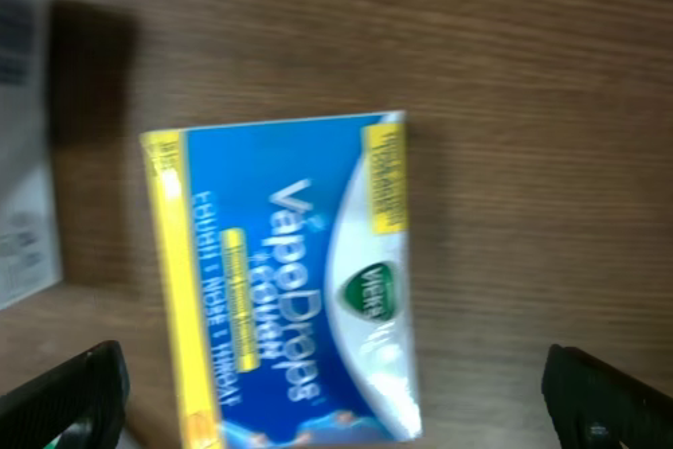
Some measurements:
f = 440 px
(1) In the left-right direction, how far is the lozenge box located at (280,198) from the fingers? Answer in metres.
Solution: left 0.02
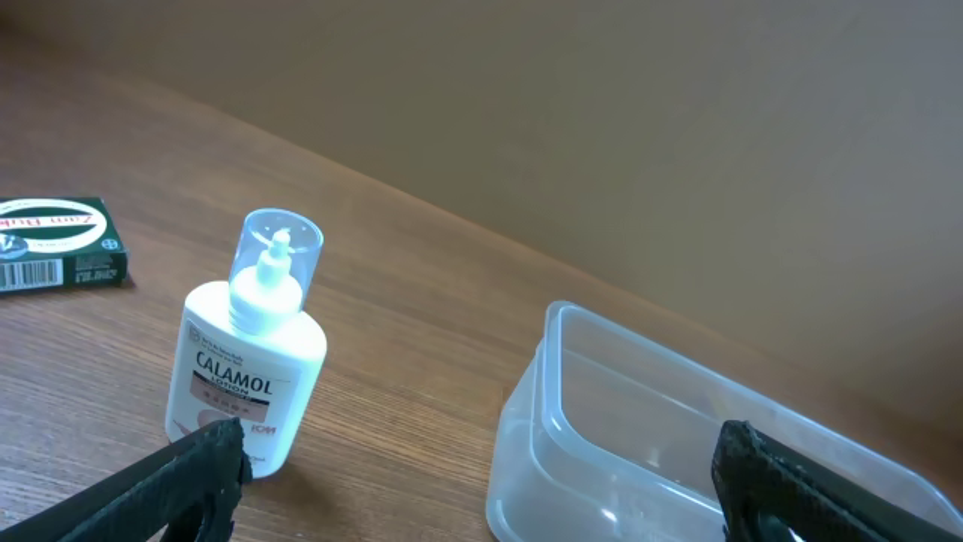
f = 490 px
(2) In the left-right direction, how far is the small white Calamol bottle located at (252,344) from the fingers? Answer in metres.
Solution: left 0.09
